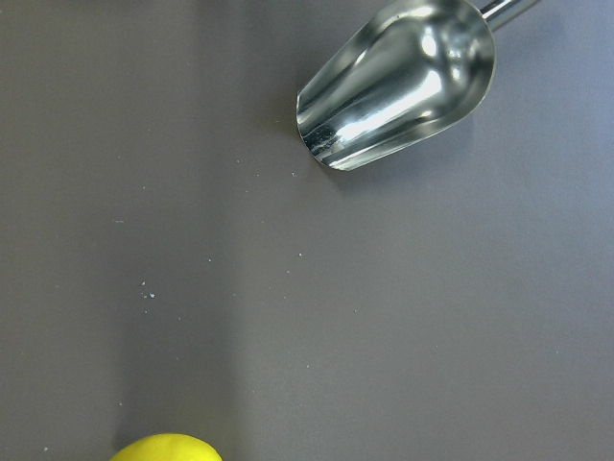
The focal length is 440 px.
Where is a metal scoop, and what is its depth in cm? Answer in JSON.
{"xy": [399, 86], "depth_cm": 32.5}
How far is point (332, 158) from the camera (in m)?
0.340
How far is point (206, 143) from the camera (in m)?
0.346
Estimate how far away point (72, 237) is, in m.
0.341
